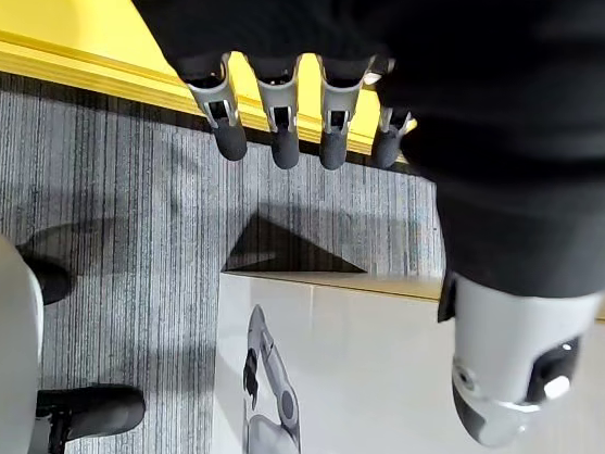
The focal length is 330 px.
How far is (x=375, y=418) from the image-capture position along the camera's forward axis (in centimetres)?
22.0

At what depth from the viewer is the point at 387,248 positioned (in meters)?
0.742

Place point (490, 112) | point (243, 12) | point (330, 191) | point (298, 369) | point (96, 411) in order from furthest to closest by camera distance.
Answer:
point (330, 191)
point (96, 411)
point (298, 369)
point (243, 12)
point (490, 112)

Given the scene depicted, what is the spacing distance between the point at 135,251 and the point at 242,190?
8.35 inches

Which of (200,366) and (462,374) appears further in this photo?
(200,366)

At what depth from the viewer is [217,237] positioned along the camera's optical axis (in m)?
0.620

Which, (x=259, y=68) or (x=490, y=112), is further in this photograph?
(x=259, y=68)

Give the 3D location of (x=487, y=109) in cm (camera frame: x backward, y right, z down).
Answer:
(-4.6, 2.6, -1.7)

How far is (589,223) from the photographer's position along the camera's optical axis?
45 millimetres

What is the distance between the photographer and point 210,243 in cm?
61.6

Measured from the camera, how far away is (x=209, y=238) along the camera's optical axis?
2.020 ft

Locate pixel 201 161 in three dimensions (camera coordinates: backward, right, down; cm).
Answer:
(-62.2, -18.4, -12.0)

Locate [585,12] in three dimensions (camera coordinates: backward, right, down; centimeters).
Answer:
(-3.5, 3.1, -2.4)

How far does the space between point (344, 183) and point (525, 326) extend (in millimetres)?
670

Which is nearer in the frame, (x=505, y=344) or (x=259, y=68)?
(x=505, y=344)

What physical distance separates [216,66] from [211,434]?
650 mm

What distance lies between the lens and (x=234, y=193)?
637 mm

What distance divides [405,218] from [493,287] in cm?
74.3

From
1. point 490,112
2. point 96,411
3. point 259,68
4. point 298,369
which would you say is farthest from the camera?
point 96,411

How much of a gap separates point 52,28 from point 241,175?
1.183 ft

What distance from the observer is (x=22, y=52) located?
29.0 centimetres

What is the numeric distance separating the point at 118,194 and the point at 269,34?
0.583 meters

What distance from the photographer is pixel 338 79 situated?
0.426 ft
